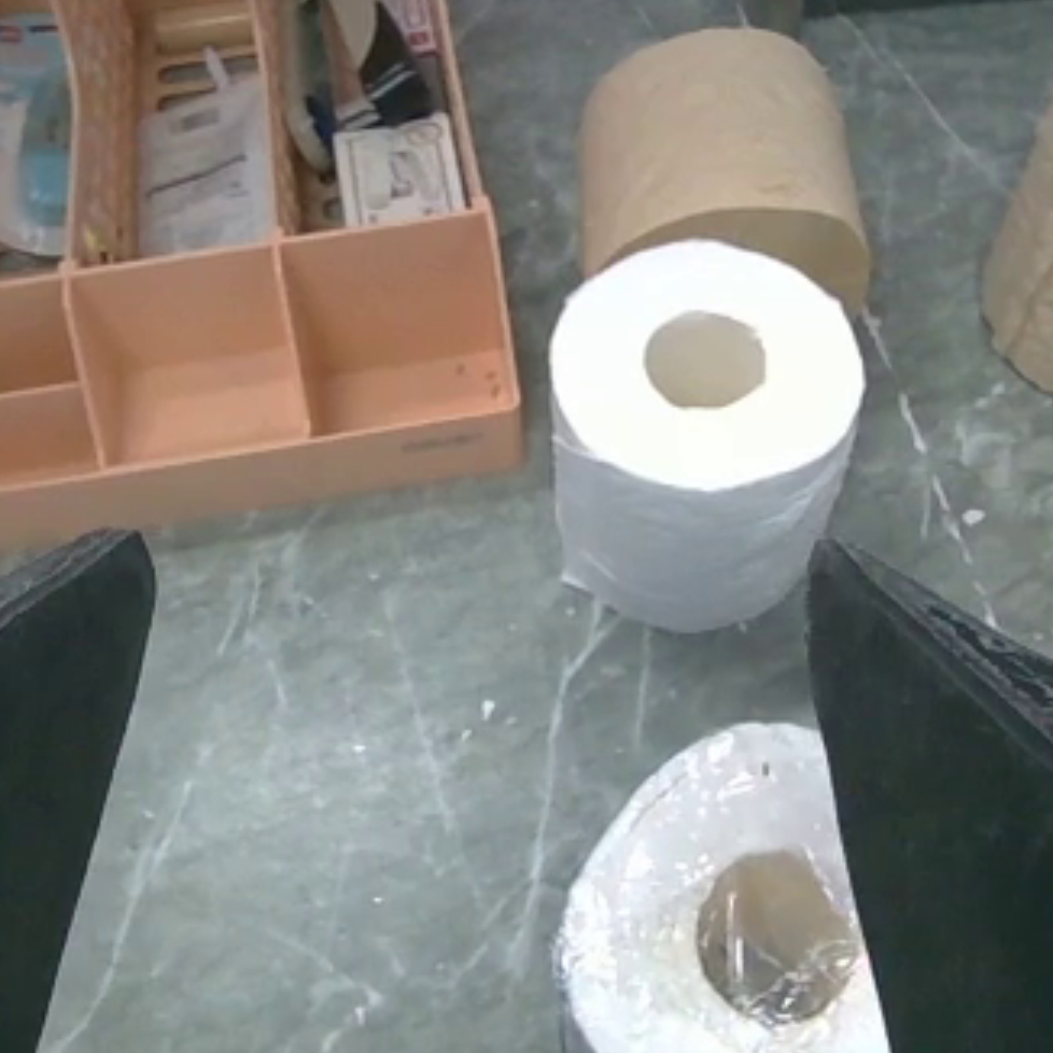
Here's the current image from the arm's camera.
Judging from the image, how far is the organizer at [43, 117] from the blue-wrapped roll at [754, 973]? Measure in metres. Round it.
0.51

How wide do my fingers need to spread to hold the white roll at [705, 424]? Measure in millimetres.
98

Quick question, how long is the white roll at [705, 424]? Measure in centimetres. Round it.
14

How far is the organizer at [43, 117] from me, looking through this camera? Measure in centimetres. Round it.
61

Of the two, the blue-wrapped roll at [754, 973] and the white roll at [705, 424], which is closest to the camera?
blue-wrapped roll

